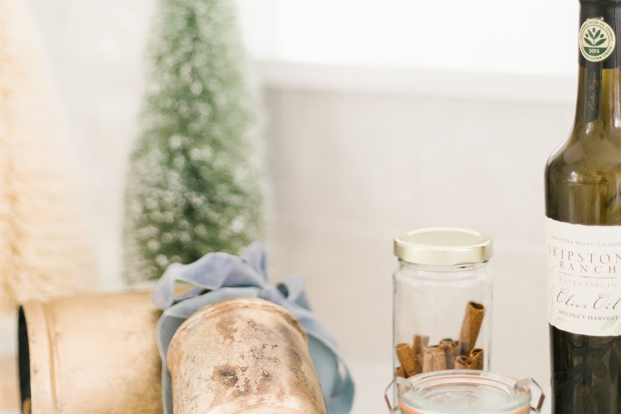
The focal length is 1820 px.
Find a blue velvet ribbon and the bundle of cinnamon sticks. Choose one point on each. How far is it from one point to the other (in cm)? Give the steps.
Blue velvet ribbon: pixel (248, 283), depth ≈ 113.3 cm
Bundle of cinnamon sticks: pixel (441, 355), depth ≈ 107.2 cm
Difference in the image plane ≈ 12.0 cm
Depth difference = 113.3 − 107.2 = 6.1 cm
Distance = √(difference in the image plane² + depth difference²) = √(12.0² + 6.1²) = 13.5 cm
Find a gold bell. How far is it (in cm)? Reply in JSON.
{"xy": [246, 392], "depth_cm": 99.6}
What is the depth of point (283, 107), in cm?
144.7
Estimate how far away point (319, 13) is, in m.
1.476
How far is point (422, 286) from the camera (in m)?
1.096
